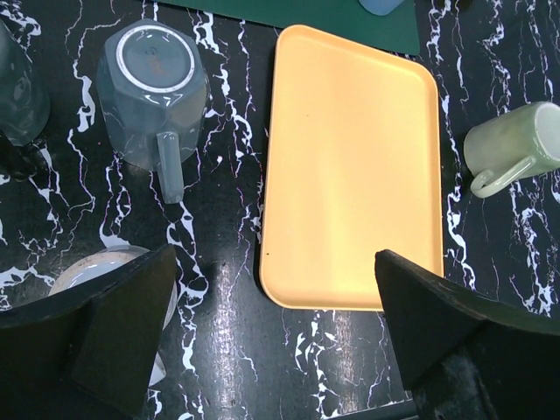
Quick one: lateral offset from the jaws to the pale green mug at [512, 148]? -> 27.1 centimetres to the right.
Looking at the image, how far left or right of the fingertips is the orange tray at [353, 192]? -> 8.1 centimetres to the right.
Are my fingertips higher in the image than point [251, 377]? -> Yes.
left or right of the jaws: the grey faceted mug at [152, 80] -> Left.
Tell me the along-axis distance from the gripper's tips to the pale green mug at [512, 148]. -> 23.4 centimetres.
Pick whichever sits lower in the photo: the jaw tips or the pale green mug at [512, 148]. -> The jaw tips.
